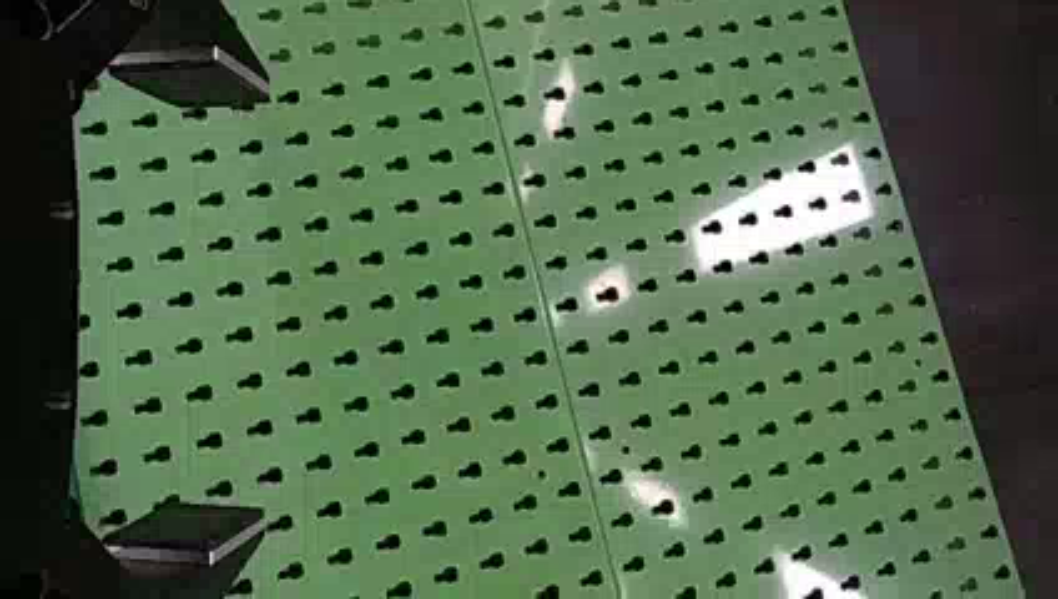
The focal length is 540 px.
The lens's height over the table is 61.9 centimeters.
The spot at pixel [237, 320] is 0.0 centimeters above the table.
